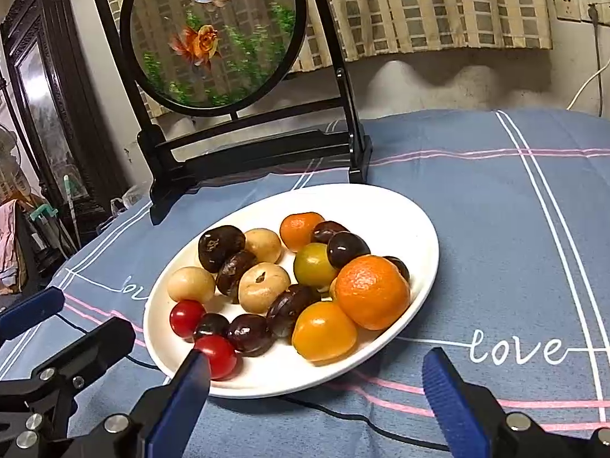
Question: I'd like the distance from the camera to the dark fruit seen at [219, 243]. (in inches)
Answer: 11.2 inches.

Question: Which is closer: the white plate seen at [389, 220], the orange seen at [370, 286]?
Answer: The orange.

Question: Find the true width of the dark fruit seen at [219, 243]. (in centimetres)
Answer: 4.4 centimetres.

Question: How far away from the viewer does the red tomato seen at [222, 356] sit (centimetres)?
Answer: 21.6 centimetres.

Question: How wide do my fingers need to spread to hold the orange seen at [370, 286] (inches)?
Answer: 1.6 inches.

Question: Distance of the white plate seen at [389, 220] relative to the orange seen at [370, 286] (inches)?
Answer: 5.1 inches.

